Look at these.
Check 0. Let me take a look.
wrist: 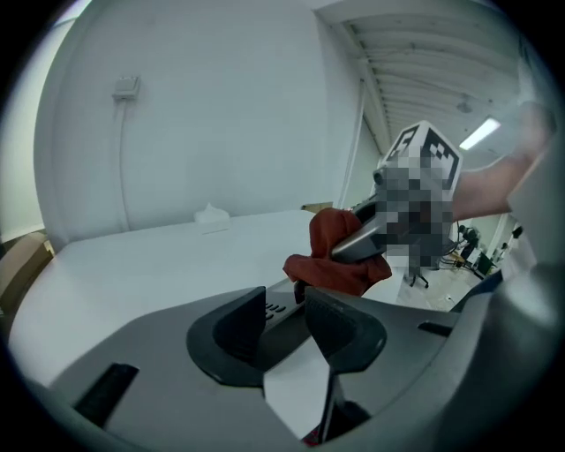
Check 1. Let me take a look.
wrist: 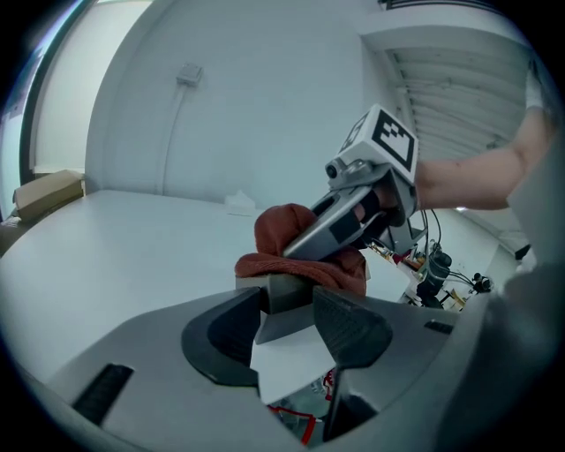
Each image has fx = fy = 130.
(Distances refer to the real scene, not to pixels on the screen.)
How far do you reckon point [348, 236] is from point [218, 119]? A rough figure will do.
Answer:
Roughly 65 cm in a straight line.
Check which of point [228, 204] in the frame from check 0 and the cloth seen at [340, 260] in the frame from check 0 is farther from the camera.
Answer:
It's point [228, 204] in the frame from check 0.
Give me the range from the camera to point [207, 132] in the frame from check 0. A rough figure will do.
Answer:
Point [207, 132] in the frame from check 0 sits about 43 cm away.
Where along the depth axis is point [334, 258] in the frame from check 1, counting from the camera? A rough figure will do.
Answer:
Looks like 12 cm.
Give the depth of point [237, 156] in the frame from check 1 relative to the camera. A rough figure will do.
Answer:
Roughly 56 cm.
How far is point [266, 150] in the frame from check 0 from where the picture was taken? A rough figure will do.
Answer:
About 64 cm.
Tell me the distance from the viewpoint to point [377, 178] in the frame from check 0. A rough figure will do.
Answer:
The camera is 16 cm from point [377, 178] in the frame from check 0.
